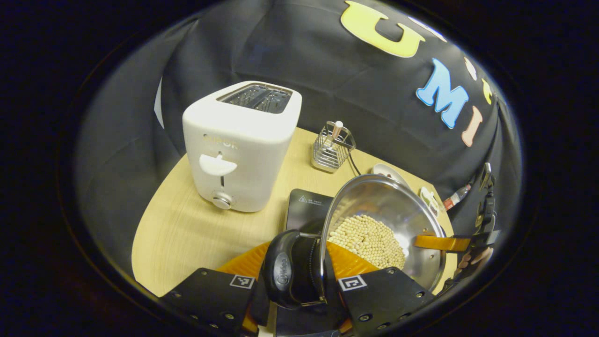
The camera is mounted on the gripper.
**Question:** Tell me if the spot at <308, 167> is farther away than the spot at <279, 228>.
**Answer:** Yes

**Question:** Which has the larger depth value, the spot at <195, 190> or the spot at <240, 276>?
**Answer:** The spot at <195, 190>

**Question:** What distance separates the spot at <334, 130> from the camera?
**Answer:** Approx. 0.282 meters

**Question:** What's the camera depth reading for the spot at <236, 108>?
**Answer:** Approx. 0.133 meters

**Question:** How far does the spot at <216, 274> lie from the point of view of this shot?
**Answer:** Approx. 0.061 meters

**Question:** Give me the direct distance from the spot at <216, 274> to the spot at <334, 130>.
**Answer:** Approx. 0.302 meters

